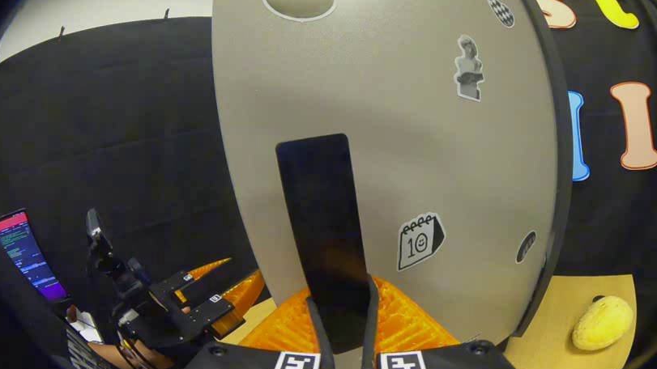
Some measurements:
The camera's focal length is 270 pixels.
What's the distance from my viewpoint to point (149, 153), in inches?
It's about 22.9 inches away.
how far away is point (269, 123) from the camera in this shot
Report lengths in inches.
Roughly 4.8 inches.
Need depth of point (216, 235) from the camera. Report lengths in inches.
Around 27.9 inches.
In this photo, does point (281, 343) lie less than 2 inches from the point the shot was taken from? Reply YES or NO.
NO.
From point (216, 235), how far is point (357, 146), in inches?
About 27.4 inches apart.
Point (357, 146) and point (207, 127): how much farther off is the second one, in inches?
by 20.9 inches
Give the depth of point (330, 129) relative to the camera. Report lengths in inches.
5.3 inches, roughly.
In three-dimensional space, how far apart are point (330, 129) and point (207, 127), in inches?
Just about 26.0 inches.
